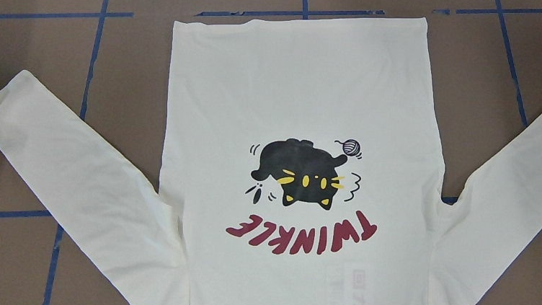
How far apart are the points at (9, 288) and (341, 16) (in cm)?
73.6
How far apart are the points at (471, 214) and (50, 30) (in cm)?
86.0
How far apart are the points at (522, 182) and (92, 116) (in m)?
0.77
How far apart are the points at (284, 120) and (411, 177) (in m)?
0.25
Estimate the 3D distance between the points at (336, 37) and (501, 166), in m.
0.39
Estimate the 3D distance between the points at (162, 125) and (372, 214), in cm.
40.1
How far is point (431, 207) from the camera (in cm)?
83.5
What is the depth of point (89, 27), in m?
0.96
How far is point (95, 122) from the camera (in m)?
0.88
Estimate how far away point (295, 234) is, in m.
0.81
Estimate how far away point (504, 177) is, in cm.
87.2
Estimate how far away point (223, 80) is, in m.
0.92
